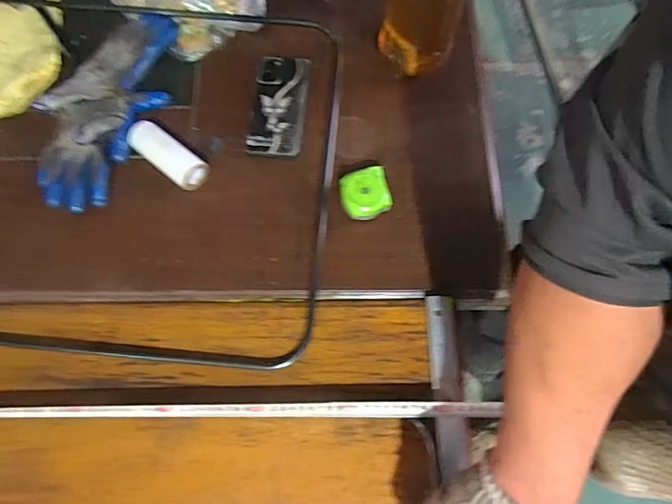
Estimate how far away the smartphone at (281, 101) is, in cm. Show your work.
Edges: (287, 57), (270, 158)
Physical size across the line of sight ≈ 14.0 cm
Size in the image = sqrt((287 - 270)^2 + (158 - 57)^2) = 102 px
Focal length ≈ 460 px
Depth = focal length * physical size / size in the image = 460 * 14.0 / 102 = 63.1 cm
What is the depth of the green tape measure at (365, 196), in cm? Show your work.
Edges: (356, 169), (371, 220)
Physical size across the line of sight ≈ 6.6 cm
Size in the image = sqrt((371 - 356)^2 + (220 - 169)^2) = 53 px
Depth = focal length * physical size / size in the image = 460 * 6.6 / 53 = 57.3 cm
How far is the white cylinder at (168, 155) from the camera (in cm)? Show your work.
Edges: (131, 126), (204, 184)
Physical size across the line of sight ≈ 11.9 cm
Size in the image = sqrt((204 - 131)^2 + (184 - 126)^2) = 93 px
Depth = focal length * physical size / size in the image = 460 * 11.9 / 93 = 58.9 cm
